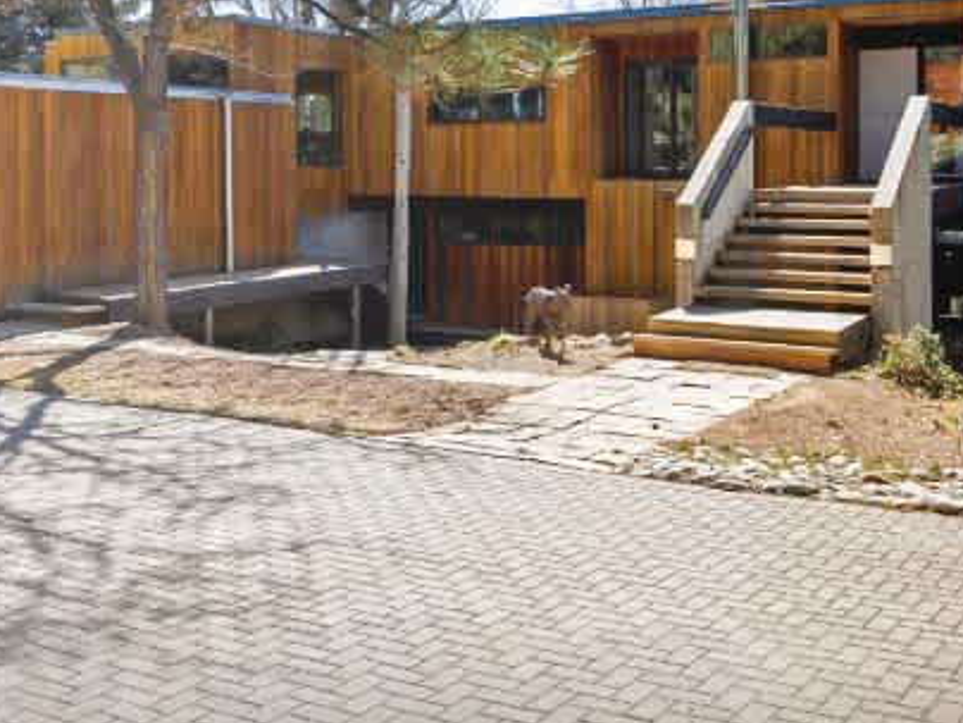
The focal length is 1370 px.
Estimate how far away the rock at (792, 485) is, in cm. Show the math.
Opposite edges: (768, 483), (819, 489)
True span ≈ 25.9 cm
Span in the image = √((819 − 768)² + (489 − 483)²) = 51 px
Distance from the camera = focal length × true span ÷ span in the image = 1370 × 25.9 ÷ 51 = 695.7 cm
